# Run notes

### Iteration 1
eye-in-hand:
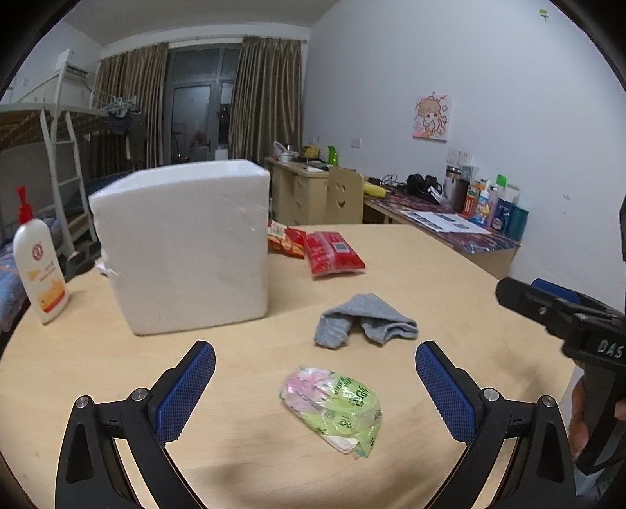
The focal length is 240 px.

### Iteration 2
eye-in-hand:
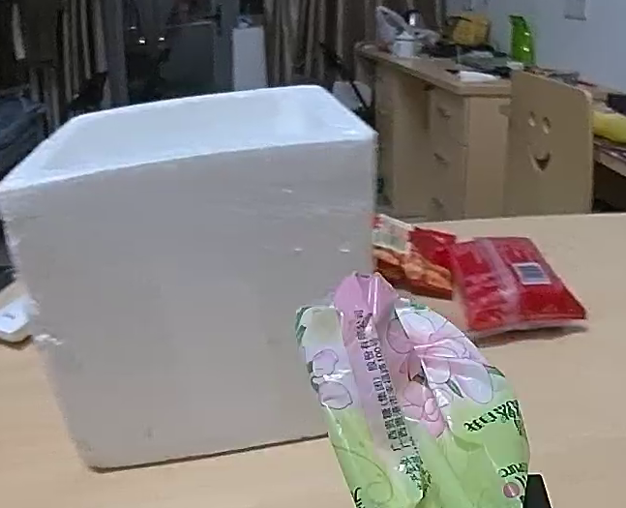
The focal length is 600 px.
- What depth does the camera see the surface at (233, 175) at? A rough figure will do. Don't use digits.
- two hundred fifty-two millimetres
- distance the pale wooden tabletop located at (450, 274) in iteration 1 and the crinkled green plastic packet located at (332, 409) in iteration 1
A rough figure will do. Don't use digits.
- three hundred seventy millimetres
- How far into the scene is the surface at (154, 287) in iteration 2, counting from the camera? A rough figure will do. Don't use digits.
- two hundred sixty-six millimetres
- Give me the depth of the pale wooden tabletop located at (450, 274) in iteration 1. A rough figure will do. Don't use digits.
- four hundred fifteen millimetres
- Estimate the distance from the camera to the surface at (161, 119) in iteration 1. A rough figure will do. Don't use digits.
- two thousand four hundred seventeen millimetres
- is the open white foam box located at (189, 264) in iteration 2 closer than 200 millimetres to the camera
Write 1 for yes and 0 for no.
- 0
